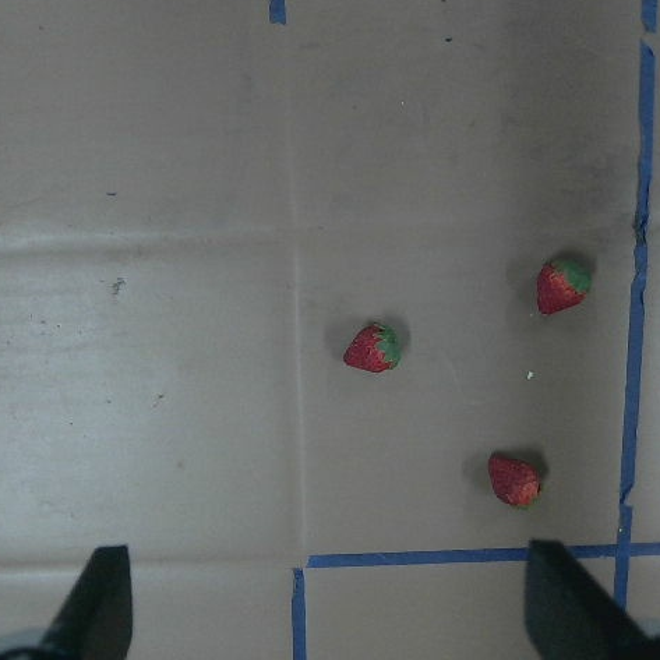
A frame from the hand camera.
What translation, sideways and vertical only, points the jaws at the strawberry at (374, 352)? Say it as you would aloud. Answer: Right: five centimetres / up: one centimetre.
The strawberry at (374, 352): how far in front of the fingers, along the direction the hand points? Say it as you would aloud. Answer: Twenty-six centimetres.
